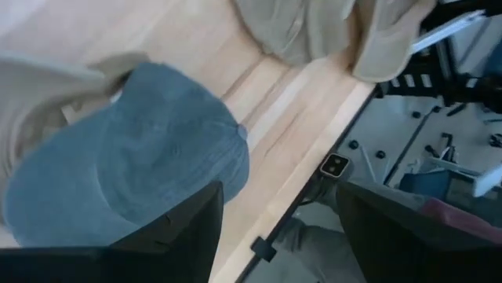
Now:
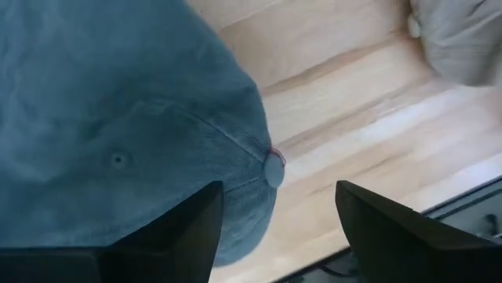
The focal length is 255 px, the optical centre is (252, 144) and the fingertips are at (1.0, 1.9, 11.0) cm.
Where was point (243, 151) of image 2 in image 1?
[226, 128]
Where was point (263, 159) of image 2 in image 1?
[236, 129]
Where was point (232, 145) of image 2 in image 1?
[221, 127]
